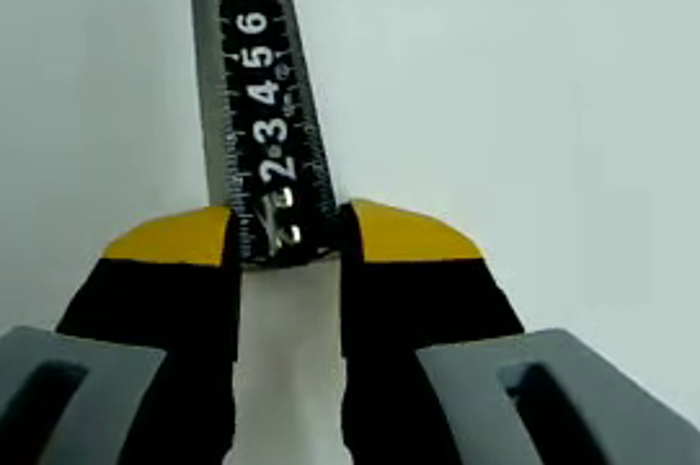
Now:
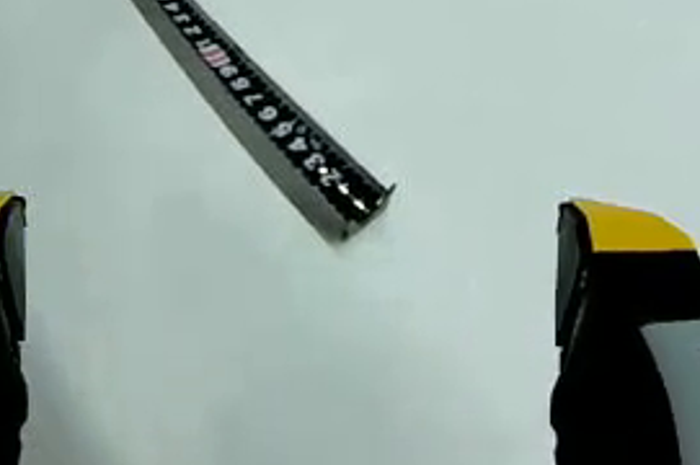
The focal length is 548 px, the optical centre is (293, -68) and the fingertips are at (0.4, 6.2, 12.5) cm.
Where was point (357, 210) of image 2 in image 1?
[280, 240]
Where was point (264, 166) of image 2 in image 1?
[202, 101]
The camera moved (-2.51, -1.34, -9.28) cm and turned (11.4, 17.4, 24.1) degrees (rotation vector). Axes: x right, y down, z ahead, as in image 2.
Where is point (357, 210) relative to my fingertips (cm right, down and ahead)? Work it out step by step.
In image 1: (280, 240)
Lens distortion: significant, but it mostly cancels in the depth
Corrected for the turn = (280, 240) rotated by (-11.4, -17.4, -24.1) degrees = (276, 420)
Parallax in y = 420 - 210 = 210 px
Pixels from centre = 420 - (-68) = 488 px
Depth = (focal length · move down - pixels from centre · move ahead) / parallax = (548 · (-1.34) - 488 · (-9.28)) / 210 = (-734.32 - (-4528.64)) / 210 = 3794.32 / 210 = 18.1 cm
Right of the camera ≈ 2.3 cm
Down from the camera ≈ 10.1 cm
Offset = (right, down, depth) - fingertips = (2.3, 10.1, 18.1) - (0.4, 6.2, 12.5) = (1.9, 3.9, 5.6) cm
Between the fingers? no
